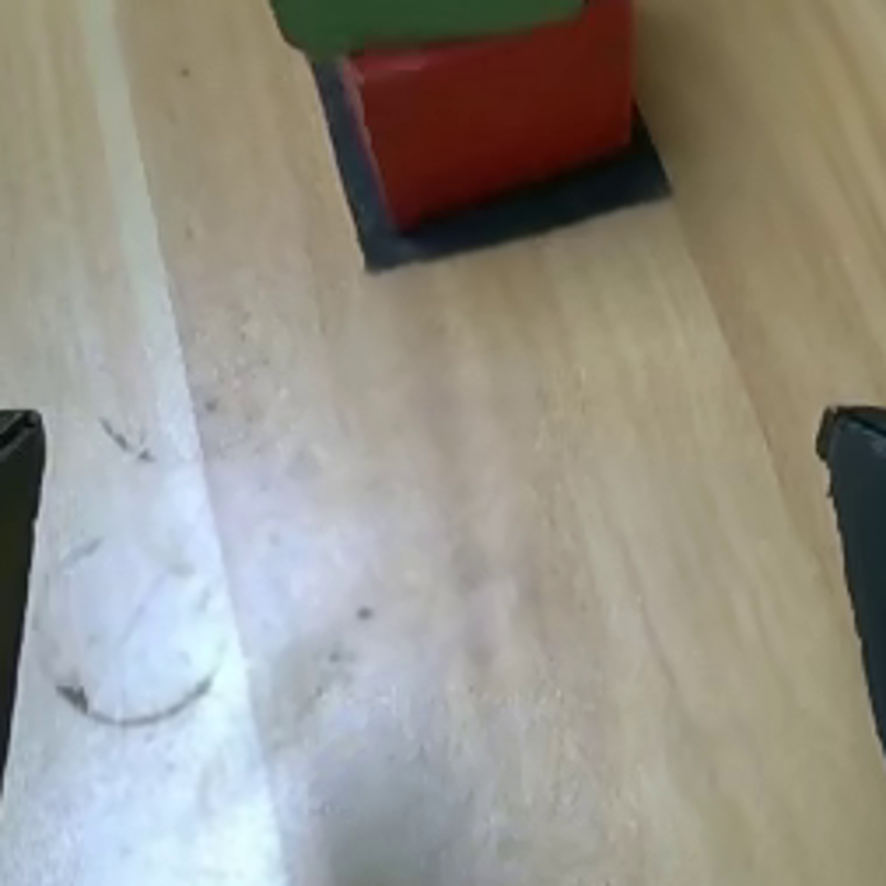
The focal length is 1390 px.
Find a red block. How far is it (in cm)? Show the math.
Pixel: (474, 117)
Opposite edges: (356, 114), (629, 15)
Size in the image = sqrt((629 - 356)^2 + (114 - 15)^2) = 290 px
Physical size: about 3.9 cm
Distance from the camera = focal length * physical size / size in the image = 1390 * 3.9 / 290 = 18.7 cm
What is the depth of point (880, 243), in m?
0.204
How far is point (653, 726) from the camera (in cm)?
18.2
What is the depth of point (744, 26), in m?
0.223
